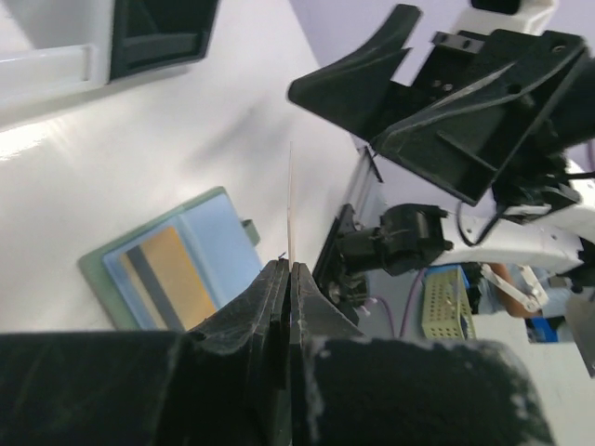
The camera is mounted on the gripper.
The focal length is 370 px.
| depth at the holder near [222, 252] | 0.33 m |
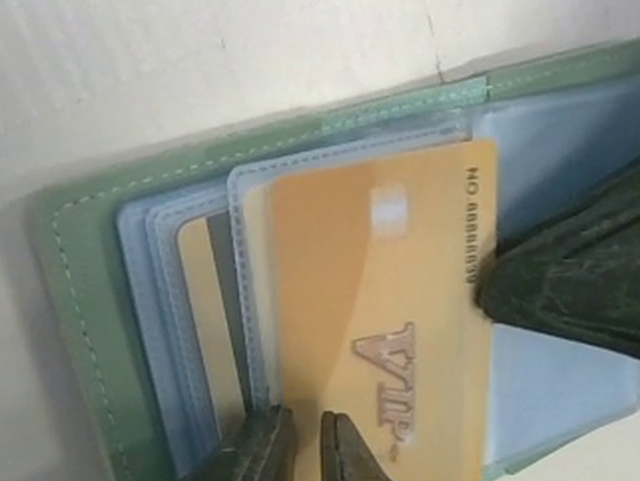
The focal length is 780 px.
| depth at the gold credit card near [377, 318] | 0.16 m |
